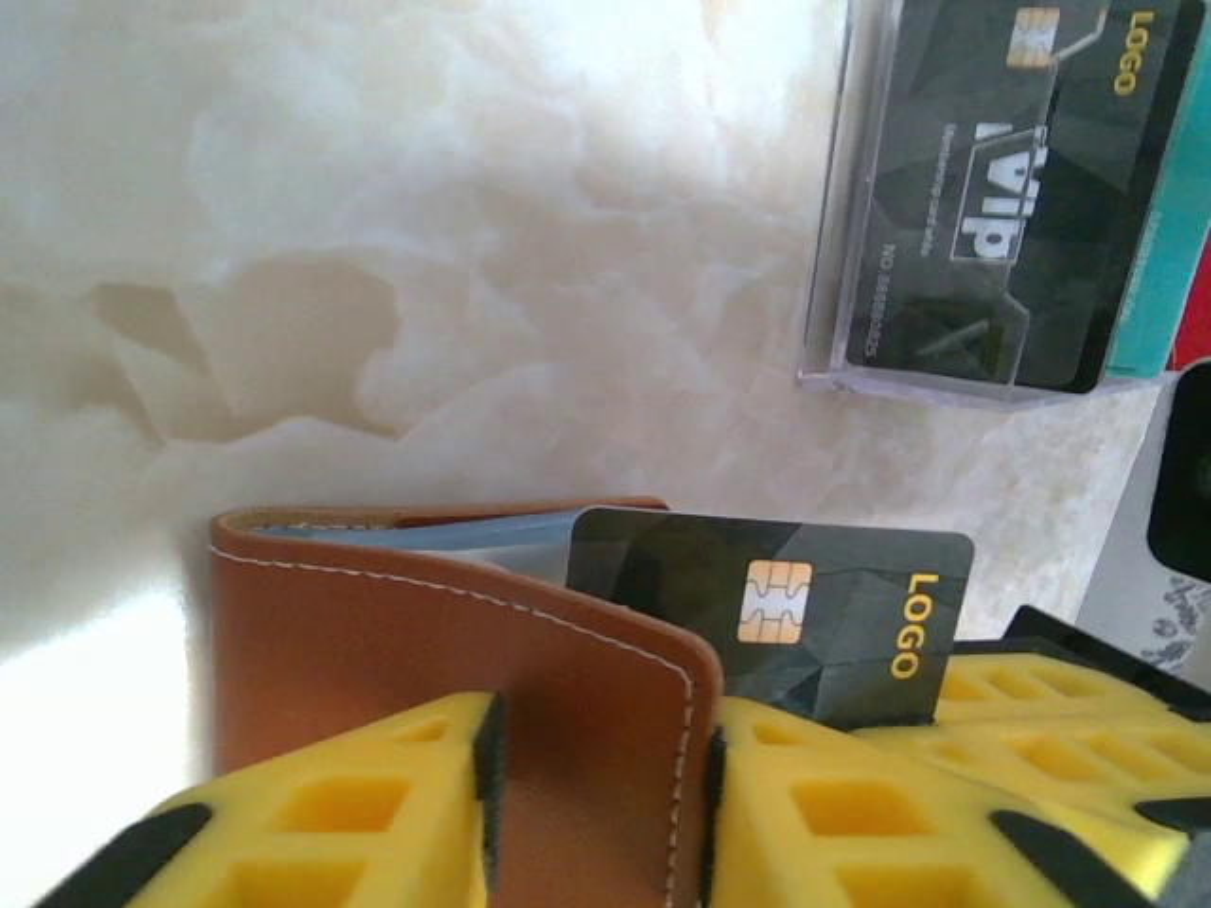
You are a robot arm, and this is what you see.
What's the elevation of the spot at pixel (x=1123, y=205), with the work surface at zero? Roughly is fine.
It's 0.05 m up.
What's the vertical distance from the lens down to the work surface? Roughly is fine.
The camera is at 0.11 m.
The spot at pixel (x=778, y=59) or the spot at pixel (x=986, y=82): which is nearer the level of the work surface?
The spot at pixel (x=778, y=59) is lower.
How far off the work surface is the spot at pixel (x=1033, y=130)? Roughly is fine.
Its height is 0.04 m.
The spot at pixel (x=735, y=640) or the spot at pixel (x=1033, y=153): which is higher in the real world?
It's the spot at pixel (x=735, y=640).
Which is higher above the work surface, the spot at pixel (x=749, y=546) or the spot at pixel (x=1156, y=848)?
It's the spot at pixel (x=1156, y=848).
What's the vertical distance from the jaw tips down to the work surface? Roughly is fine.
The tips are 0.05 m up.
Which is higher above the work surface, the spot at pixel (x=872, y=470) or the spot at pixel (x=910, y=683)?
It's the spot at pixel (x=910, y=683).
